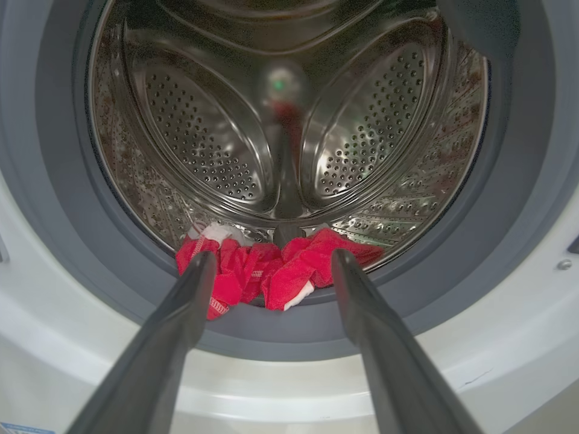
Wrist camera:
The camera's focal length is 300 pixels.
* **the point at (147, 241) depth (from camera):** 26.5 centimetres
* **deeper object, the point at (536, 111) vs the point at (148, 103):** The point at (148, 103)
* **straight-line distance the point at (532, 229) to the point at (148, 103):** 53.4 centimetres
* **which nearer the point at (479, 244) or the point at (18, 405):** The point at (479, 244)
* **distance from the point at (147, 241) to the point at (536, 111):** 29.6 centimetres
